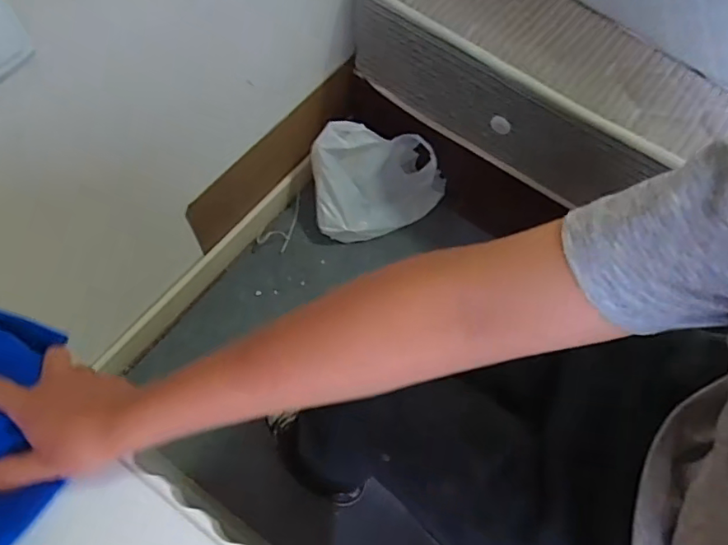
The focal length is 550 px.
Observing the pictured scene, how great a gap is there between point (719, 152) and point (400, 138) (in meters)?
0.95

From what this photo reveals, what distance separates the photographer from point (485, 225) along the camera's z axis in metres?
1.25

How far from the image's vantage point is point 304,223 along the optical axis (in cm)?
128.3

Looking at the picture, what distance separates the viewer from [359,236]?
1219mm

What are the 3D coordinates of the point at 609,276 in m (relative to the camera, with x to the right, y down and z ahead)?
(0.121, 0.002, 0.266)

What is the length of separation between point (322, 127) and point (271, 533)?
0.79m

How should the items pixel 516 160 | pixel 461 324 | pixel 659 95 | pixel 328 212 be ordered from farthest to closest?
pixel 328 212 > pixel 516 160 > pixel 659 95 > pixel 461 324

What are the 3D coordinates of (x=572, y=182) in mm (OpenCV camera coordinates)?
(371, -160, 966)

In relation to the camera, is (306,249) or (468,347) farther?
(306,249)

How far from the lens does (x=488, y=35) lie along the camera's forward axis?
0.93 meters

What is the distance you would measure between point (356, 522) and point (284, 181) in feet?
2.30

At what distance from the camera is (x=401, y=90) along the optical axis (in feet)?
3.58

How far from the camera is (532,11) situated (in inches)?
38.21

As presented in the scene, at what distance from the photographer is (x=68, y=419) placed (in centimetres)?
38.0

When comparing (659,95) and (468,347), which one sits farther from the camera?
(659,95)

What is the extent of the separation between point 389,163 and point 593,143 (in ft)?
1.45

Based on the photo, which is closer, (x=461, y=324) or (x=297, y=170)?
(x=461, y=324)

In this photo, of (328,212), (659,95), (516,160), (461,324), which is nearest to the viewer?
(461,324)

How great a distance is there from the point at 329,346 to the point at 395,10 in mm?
806

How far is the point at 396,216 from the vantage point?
124.4cm

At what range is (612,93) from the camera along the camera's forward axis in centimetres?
88.2

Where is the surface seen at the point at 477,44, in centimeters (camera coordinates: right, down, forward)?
(19.1, -38.3, 92.3)

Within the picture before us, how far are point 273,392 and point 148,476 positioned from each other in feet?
0.45
